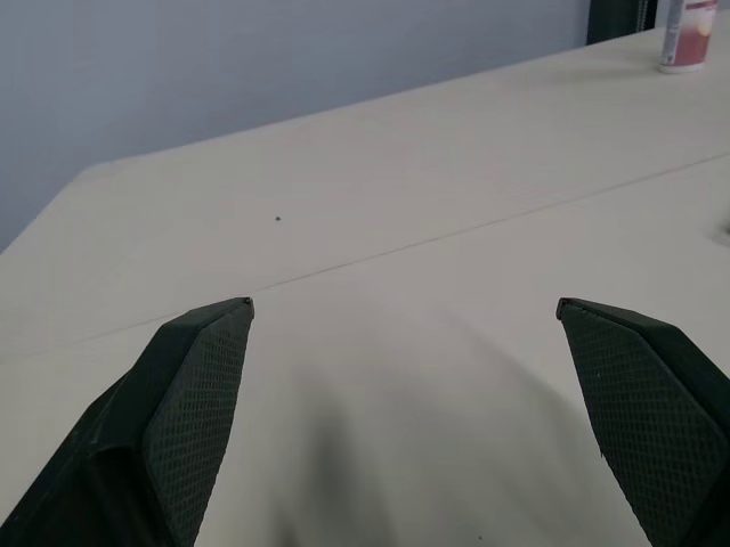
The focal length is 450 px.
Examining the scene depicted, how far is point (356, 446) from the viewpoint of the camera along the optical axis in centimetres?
14.9

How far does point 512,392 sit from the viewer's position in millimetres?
150

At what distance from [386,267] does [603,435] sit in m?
0.164

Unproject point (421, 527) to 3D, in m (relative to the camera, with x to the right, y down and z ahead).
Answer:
(0.016, 0.069, 0.123)

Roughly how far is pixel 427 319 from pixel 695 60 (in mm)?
468

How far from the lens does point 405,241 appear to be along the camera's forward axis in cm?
26.3

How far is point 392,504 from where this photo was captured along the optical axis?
0.131 metres

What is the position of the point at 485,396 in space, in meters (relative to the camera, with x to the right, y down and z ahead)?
(0.041, 0.041, 0.153)

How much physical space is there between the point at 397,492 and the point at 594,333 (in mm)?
78

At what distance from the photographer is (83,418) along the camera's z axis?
0.200ft

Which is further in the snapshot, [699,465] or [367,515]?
[367,515]

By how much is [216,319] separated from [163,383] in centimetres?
1.9

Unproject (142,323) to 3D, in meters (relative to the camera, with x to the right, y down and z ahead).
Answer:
(-0.120, 0.026, 0.243)

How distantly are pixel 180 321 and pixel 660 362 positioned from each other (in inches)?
3.06

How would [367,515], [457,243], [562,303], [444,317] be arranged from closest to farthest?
[562,303] < [367,515] < [444,317] < [457,243]

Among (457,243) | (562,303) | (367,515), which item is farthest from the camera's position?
(457,243)

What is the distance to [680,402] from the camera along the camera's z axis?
0.064 m

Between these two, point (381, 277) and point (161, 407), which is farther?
point (381, 277)

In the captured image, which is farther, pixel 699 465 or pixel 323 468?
pixel 323 468

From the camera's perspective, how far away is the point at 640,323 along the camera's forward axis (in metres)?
0.077

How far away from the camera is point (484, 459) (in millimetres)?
132

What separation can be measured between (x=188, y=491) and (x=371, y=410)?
0.098m

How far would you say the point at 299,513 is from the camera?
0.134 m
